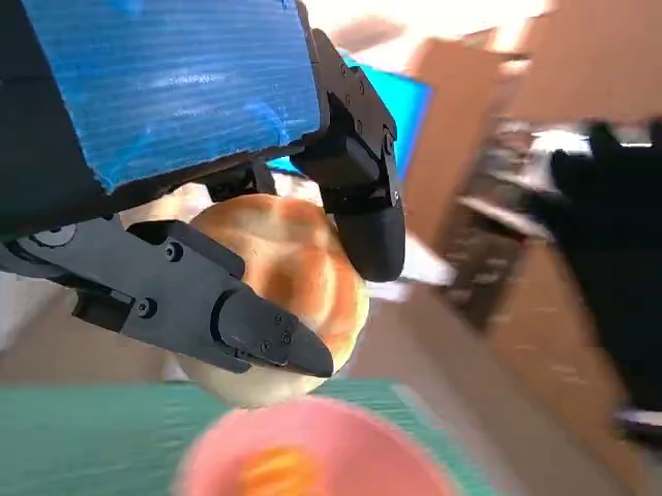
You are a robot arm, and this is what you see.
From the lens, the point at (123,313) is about 0.08 metres away.
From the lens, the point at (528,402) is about 2.17 metres away.
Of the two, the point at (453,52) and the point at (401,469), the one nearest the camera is the point at (401,469).
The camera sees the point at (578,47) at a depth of 2.46 metres.
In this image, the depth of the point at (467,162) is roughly 2.87 metres.
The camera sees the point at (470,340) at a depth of 2.71 metres.
